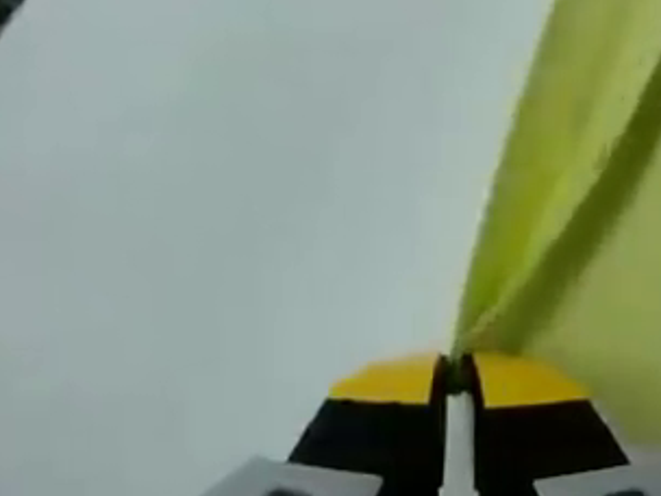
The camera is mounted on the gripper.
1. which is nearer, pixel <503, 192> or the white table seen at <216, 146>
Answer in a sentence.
Measured from the camera, the closer of pixel <503, 192> and the white table seen at <216, 146> is pixel <503, 192>.
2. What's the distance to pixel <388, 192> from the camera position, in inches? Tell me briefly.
Measured from the camera, pixel <388, 192> is 6.5 inches away.
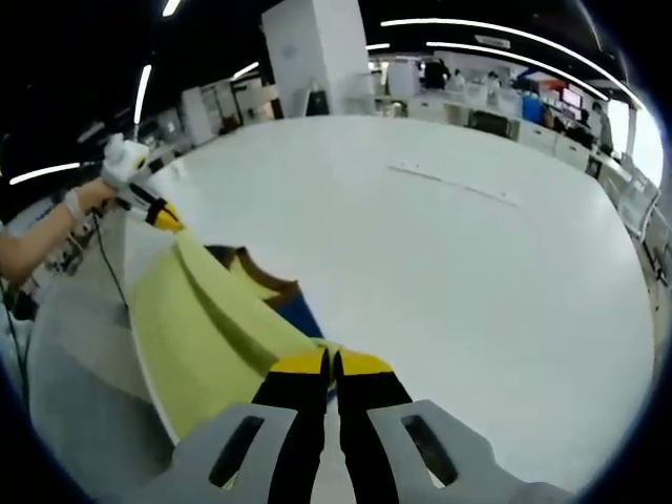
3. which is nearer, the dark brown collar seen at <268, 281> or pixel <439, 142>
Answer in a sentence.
Measured from the camera, the closer of the dark brown collar seen at <268, 281> and pixel <439, 142> is the dark brown collar seen at <268, 281>.
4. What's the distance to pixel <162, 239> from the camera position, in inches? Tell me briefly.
Measured from the camera, pixel <162, 239> is 15.9 inches away.
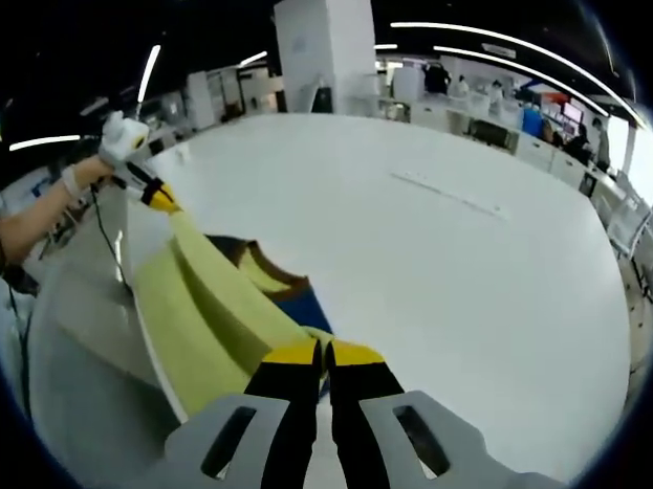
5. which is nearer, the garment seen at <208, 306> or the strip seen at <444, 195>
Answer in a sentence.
Measured from the camera, the closer of the garment seen at <208, 306> and the strip seen at <444, 195> is the garment.
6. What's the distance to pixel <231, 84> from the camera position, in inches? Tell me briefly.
Measured from the camera, pixel <231, 84> is 161.9 inches away.
